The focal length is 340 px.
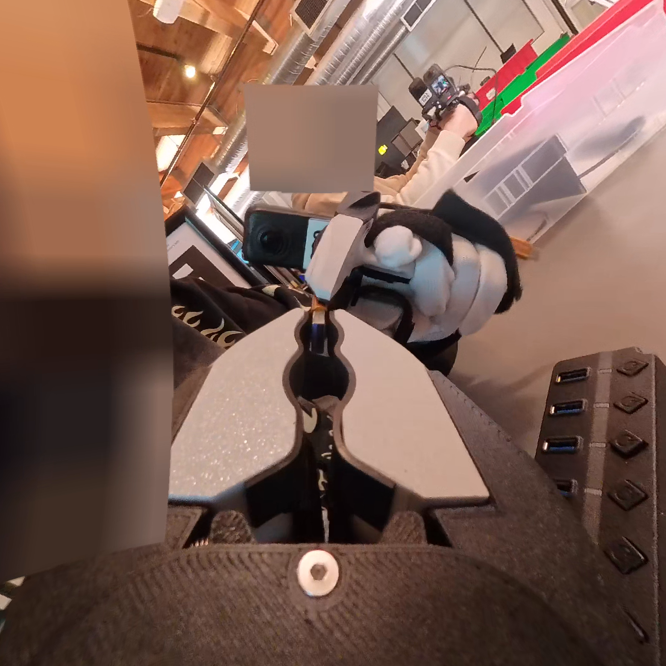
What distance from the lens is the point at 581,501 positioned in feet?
0.46

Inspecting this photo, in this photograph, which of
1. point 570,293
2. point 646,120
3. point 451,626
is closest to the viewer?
point 451,626

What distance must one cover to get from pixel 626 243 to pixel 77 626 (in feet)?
1.20

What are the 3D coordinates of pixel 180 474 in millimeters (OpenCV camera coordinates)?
(-31, 28, 66)

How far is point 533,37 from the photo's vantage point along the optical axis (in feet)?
16.05

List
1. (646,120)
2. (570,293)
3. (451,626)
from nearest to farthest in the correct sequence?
(451,626), (570,293), (646,120)

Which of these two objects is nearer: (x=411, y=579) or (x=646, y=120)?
(x=411, y=579)

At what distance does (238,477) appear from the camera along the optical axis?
0.07m

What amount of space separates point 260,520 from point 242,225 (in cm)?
77.2

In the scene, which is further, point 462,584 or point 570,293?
point 570,293

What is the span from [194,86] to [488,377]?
542.1 centimetres

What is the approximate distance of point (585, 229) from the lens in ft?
1.10

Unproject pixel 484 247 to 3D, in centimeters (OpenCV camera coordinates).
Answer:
(8.4, -4.8, 20.0)

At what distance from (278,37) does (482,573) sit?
584.9 centimetres

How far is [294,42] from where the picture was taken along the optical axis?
12.940 ft

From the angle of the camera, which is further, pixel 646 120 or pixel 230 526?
pixel 646 120

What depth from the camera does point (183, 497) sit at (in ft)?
0.20

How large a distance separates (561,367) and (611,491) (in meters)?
0.08

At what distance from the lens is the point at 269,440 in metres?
0.07

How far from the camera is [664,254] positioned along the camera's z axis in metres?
0.24

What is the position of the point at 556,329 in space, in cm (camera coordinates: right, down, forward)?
(16.2, -0.2, 26.1)

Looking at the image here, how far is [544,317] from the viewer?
0.921ft

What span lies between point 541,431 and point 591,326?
4.20 inches
